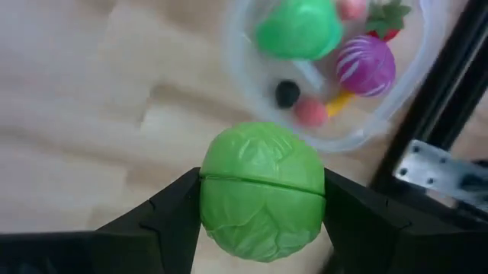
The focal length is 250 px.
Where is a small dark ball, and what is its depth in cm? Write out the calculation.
Position in the image: (287, 93)
Edges: (287, 80), (287, 108)
Span in pixels = 108 - 80 = 28 px
Real span ≈ 2.7 cm
Distance = focal length · real span / span in pixels = 250 · 2.7 / 28 = 24.1 cm
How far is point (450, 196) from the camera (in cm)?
32.8
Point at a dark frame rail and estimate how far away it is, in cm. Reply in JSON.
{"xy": [435, 99], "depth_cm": 28.2}
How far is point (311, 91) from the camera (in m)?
0.25
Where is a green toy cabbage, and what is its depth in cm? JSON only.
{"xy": [261, 189], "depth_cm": 8.2}
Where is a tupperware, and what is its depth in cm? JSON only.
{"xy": [347, 137], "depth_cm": 28.7}
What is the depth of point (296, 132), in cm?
26.7
